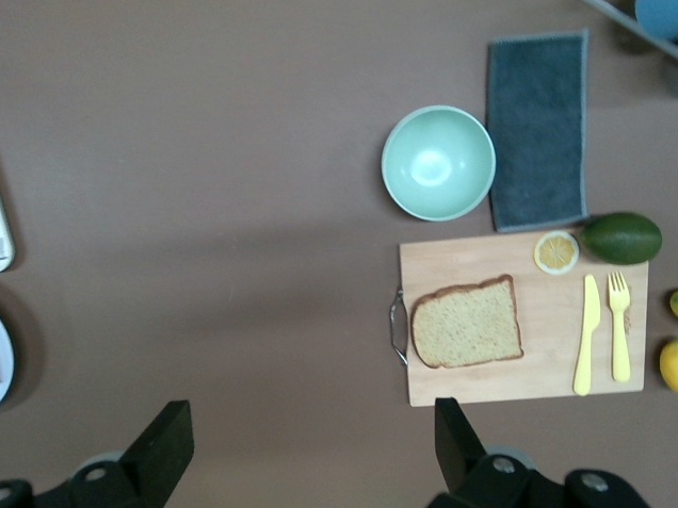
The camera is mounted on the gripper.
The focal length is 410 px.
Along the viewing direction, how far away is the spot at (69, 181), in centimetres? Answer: Its depth is about 56 centimetres.
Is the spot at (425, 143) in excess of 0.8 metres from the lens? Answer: no
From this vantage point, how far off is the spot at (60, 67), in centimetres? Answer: Maybe 53 centimetres.
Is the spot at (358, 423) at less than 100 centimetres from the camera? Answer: yes
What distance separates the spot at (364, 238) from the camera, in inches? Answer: I'd say 22 inches.
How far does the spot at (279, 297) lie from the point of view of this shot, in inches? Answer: About 23 inches from the camera.
